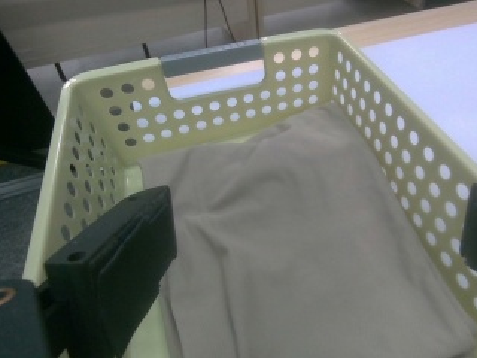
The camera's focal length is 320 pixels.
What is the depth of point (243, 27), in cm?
146.9
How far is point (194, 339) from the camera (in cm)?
18.2
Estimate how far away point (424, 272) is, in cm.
19.5
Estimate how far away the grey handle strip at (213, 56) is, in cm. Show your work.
Actual size ≈ 7.8 cm
Endpoints: (162, 67), (263, 47)
Size in pixels = sqrt((263 - 162)^2 + (67 - 47)^2) = 103 px
Depth = focal length * actual size / size in pixels = 320 * 7.8 / 103 = 24.2 cm
